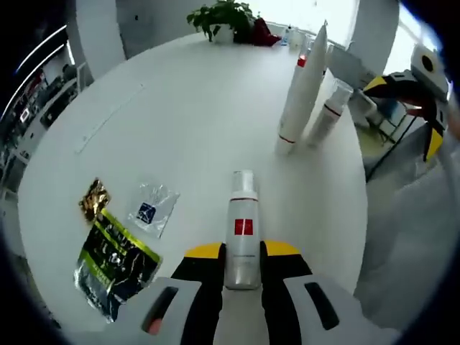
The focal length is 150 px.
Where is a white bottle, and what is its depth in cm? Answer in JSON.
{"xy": [243, 233], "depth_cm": 11.3}
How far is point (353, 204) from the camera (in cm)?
18.2
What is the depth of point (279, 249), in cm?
8.6
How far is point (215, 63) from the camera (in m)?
0.415
